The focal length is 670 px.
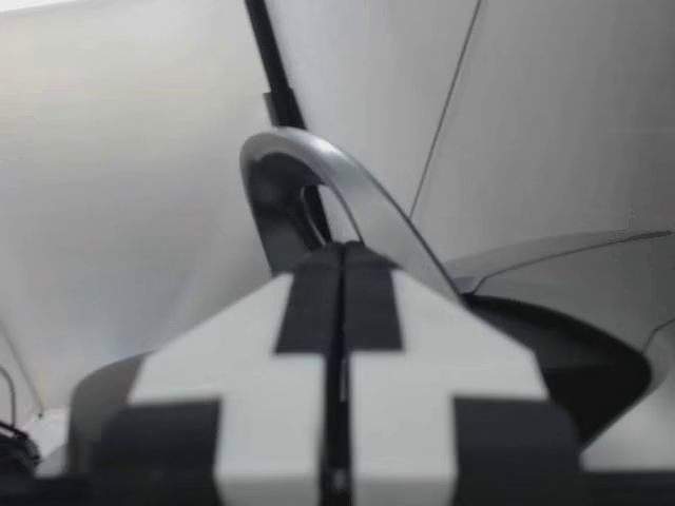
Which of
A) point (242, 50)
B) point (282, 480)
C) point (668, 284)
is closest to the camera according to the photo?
point (282, 480)

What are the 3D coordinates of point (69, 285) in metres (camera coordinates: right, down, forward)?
(-0.355, 0.030, 0.899)

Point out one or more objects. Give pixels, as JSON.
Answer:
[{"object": "handle", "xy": [317, 174]}]

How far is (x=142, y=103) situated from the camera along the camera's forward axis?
83.7 centimetres

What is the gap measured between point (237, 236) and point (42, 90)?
0.304 meters

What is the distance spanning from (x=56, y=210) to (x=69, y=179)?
1.76 inches

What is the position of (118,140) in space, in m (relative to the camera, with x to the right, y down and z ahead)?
(-0.273, -0.155, 0.850)

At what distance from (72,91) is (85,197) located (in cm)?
13.4

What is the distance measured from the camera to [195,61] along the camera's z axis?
823 millimetres

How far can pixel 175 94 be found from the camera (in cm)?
83.3

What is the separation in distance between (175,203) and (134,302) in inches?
5.81

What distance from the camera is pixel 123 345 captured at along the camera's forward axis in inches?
36.14

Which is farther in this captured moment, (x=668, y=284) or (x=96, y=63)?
(x=96, y=63)

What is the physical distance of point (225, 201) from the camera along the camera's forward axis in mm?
866

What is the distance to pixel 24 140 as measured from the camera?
2.807 ft

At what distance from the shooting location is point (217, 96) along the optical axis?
832 millimetres

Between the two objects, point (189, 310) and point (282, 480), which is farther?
point (189, 310)

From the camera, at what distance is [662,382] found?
0.593 ft
